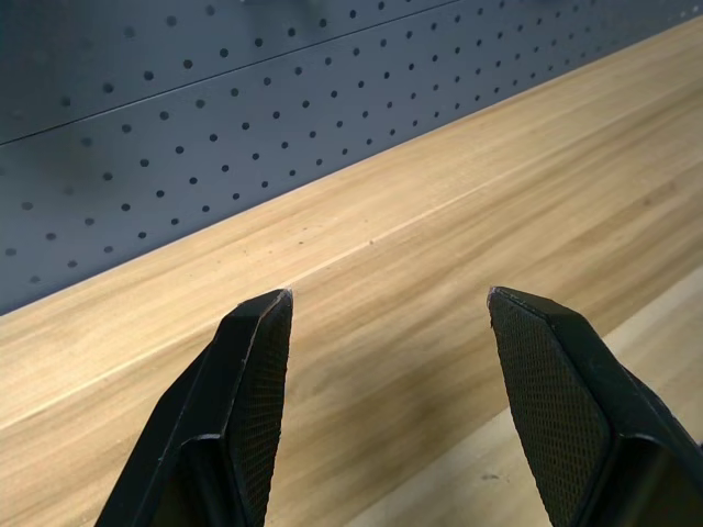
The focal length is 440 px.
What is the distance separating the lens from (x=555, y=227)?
0.892 feet

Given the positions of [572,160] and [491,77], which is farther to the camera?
[491,77]

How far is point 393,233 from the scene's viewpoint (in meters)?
0.292

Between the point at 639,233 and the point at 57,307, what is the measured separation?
371 mm

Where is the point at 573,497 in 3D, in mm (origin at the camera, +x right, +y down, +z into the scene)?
(35, 36, 67)

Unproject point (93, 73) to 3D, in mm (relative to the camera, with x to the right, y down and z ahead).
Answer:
(-149, -113, 249)

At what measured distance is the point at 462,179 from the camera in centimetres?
33.0

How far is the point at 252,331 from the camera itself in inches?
3.05

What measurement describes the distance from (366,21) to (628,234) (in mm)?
231

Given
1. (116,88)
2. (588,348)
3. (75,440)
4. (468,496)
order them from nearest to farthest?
1. (588,348)
2. (468,496)
3. (75,440)
4. (116,88)

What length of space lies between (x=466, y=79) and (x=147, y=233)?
0.301 m

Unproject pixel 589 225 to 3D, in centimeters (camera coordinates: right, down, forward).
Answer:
(14.9, -2.5, 26.8)

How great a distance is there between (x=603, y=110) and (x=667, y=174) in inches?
4.38

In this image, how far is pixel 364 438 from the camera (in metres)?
0.188

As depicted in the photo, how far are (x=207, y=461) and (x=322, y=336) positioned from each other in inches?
6.82

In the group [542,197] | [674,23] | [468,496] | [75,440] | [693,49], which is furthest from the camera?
[674,23]

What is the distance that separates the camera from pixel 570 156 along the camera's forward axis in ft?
1.087

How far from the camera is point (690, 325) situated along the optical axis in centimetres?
20.3

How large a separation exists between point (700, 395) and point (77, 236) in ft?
1.181

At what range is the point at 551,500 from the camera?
0.074 meters

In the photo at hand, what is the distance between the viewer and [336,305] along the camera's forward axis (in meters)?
0.249

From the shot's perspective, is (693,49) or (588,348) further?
(693,49)

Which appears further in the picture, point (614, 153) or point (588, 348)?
point (614, 153)
